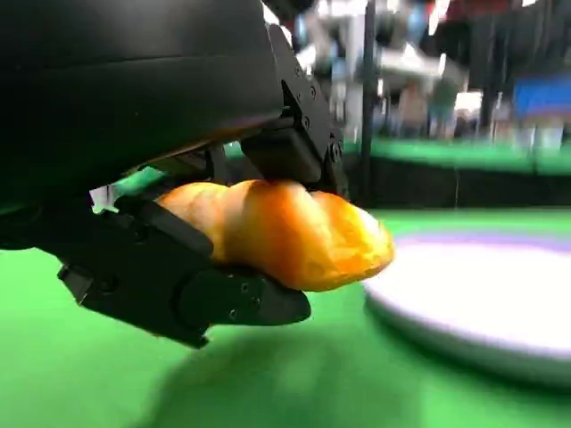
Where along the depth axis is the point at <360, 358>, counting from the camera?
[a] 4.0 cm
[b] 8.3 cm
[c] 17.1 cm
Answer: [c]
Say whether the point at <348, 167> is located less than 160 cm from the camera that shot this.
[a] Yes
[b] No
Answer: [a]
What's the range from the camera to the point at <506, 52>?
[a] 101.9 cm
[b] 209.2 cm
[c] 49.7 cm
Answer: [b]
